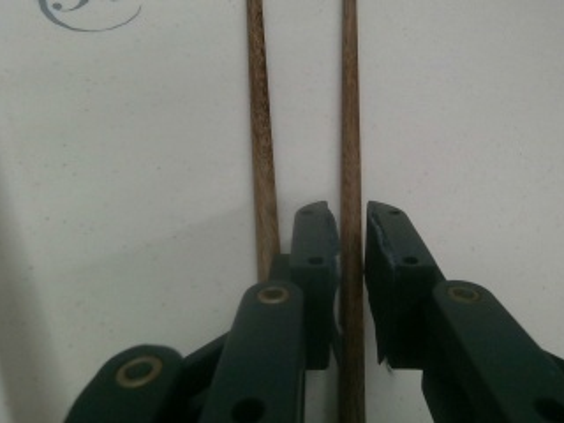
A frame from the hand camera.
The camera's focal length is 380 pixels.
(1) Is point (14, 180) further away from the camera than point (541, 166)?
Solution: no
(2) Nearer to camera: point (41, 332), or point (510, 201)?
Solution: Point (41, 332) is closer.
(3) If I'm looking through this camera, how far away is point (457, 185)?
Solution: About 132 mm from the camera.
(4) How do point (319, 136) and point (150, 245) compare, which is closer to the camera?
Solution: Should be point (150, 245).
